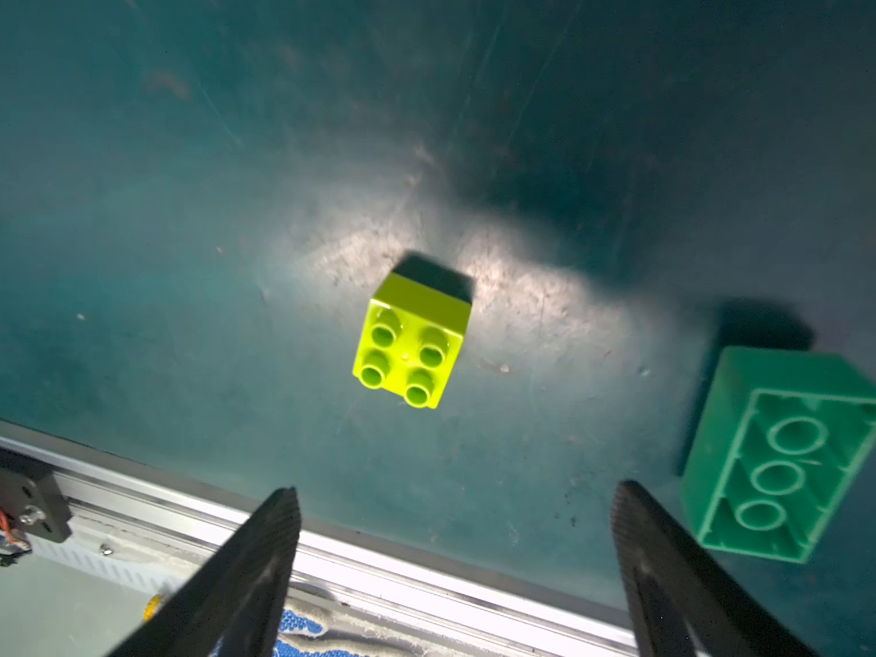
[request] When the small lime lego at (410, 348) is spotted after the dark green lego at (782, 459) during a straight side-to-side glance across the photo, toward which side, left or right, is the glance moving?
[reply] Left
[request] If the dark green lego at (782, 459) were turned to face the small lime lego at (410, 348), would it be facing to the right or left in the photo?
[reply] Left
